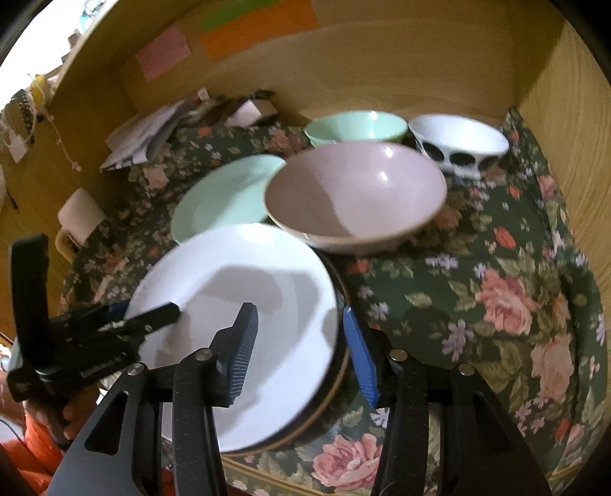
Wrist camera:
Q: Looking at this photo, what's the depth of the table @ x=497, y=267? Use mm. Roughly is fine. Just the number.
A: 148
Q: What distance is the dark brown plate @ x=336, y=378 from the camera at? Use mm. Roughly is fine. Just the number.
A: 125
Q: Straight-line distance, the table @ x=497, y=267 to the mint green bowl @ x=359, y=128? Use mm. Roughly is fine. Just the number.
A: 293
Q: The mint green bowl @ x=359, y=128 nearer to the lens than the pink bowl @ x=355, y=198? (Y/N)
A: N
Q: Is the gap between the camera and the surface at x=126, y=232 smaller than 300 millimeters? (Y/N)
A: N
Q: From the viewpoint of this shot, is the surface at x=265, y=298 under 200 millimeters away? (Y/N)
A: Y
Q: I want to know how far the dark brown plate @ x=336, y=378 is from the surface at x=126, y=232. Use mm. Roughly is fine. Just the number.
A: 447
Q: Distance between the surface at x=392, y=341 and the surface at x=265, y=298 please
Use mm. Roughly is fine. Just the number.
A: 92
